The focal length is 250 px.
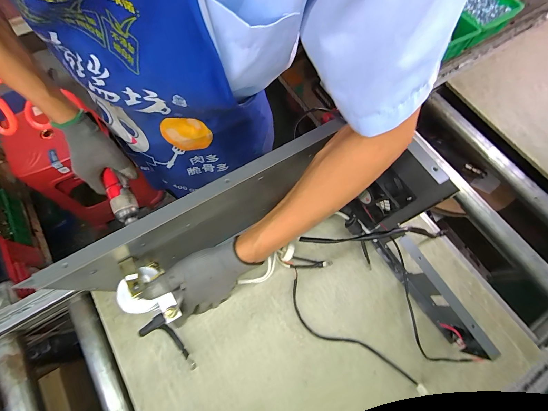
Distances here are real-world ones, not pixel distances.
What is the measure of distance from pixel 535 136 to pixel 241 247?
2.885 feet

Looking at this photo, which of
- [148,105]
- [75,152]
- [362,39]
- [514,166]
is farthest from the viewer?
[514,166]

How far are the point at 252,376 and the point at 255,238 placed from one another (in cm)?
31.7

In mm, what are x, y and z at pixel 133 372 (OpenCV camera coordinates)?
(-263, 313, 473)

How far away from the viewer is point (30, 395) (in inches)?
19.11

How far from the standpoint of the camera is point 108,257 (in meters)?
0.359

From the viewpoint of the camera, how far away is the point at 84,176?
0.447 metres

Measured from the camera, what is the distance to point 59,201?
1.015 metres

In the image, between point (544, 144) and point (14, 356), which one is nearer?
point (14, 356)

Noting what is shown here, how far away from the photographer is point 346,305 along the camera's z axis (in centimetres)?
52.7

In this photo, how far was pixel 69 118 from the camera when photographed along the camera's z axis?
1.352 ft

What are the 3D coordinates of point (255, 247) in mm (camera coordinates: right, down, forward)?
(-24, 54, 328)

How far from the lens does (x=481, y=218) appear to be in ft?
2.123

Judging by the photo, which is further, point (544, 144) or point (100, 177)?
point (544, 144)

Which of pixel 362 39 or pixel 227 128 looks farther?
pixel 227 128

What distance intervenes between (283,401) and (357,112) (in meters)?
0.500

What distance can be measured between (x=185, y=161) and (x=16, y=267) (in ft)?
2.417

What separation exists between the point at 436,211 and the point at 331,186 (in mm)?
719

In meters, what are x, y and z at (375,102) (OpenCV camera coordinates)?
(0.089, -0.090, 0.222)

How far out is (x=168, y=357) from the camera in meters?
0.485

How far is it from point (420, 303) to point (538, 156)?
54.2 cm

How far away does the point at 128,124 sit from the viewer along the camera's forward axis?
41.8cm

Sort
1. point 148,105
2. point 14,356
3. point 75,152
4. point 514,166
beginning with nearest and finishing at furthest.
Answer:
point 148,105 < point 75,152 < point 14,356 < point 514,166
